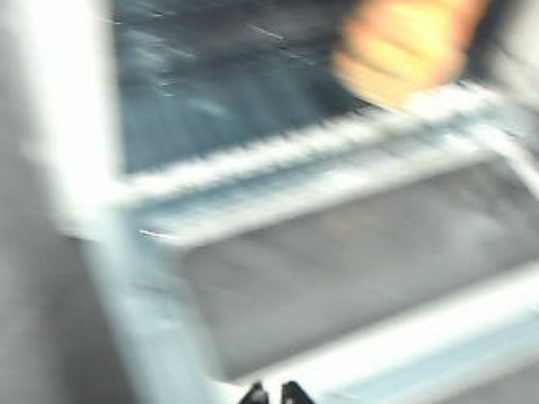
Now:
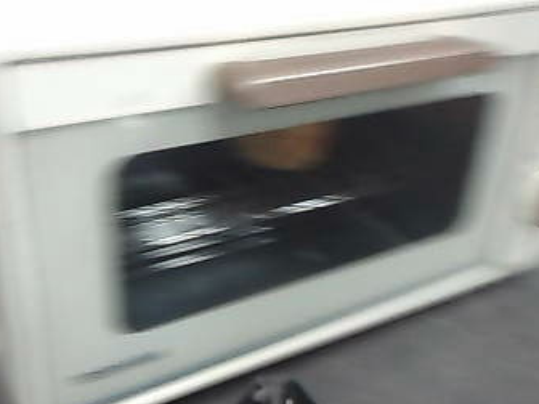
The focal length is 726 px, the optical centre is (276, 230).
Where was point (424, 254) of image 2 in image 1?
[445, 102]
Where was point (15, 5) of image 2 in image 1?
out of view
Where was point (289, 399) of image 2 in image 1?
on the gripper
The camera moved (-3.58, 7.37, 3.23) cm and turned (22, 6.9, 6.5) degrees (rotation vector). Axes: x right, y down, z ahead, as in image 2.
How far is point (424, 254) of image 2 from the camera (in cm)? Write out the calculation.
Same point in image 1: (445, 102)
Lens distortion: small
Without the rotation = (445, 102) rotated by (-22, -6.9, -6.5) degrees = (355, 371)
Disparity in y = 371 - 254 = 117 px
Pixels from centre = 371 - 230 = 141 px
Depth = (focal length × move down - pixels from centre × move ahead) / disparity = (726 × 7.37 - 141 × 3.23) / 117 = (5350.62 - 455.43) / 117 = 4895.19 / 117 = 41.8 cm
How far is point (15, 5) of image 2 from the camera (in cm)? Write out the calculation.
Same point in image 1: out of view, so can't triangulate
Depth ≈ 25.6 cm
